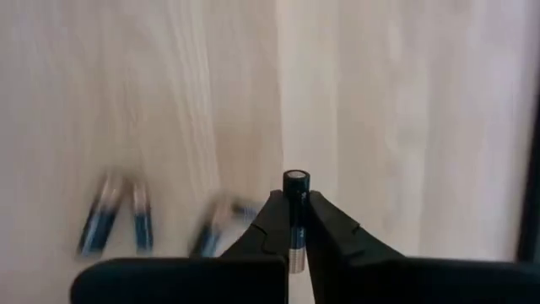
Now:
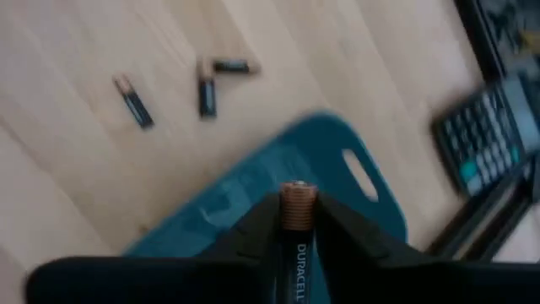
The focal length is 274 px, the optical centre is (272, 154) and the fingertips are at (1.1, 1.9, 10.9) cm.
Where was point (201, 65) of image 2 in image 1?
[217, 203]
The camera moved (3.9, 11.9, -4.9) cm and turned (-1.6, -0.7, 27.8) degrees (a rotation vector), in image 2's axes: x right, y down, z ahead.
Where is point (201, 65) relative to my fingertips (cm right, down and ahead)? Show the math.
Match in image 1: (217, 203)
Lens distortion: small
With the camera's turn undone = (217, 203) rotated by (1.6, 0.7, -27.8) degrees = (248, 214)
Shift in y = 214 - 65 = 149 px
Pixels from centre = 214 - 154 = 60 px
Depth = (focal length · move down - pixels from centre · move ahead) / shift = (274 · 11.9 - 60 · (-4.9)) / 149 = (3260.6 - (-294)) / 149 = 3554.6 / 149 = 23.9 cm
Right of the camera = (x - centre x) · depth / focal length = (201 - 272) · 23.9 / 274 = -6.2 cm
Down from the camera = (y - centre y) · depth / focal length = (65 - 154) · 23.9 / 274 = -7.8 cm
Offset = (right, down, depth) - fingertips = (-6.2, -7.8, 23.9) - (1.1, 1.9, 10.9) = (-7.3, -9.7, 13.0) cm
Between the fingers? no
